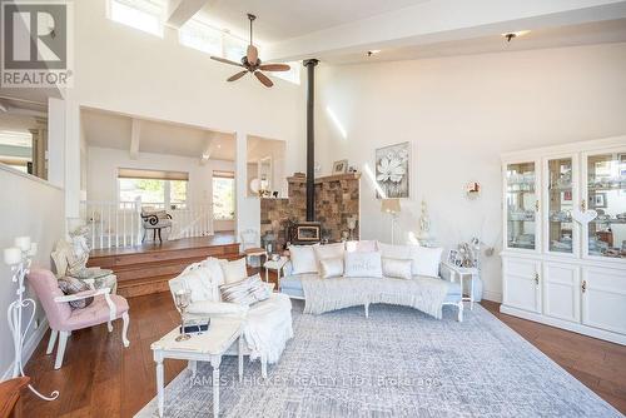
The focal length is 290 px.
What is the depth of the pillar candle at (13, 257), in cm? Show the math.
Endpoints: (12, 247), (12, 265)
Physical size ≈ 12.7 cm
Size in the image = 265 − 247 = 18 px
Depth = focal length × physical size / size in the image = 290 × 12.7 / 18 = 204.6 cm
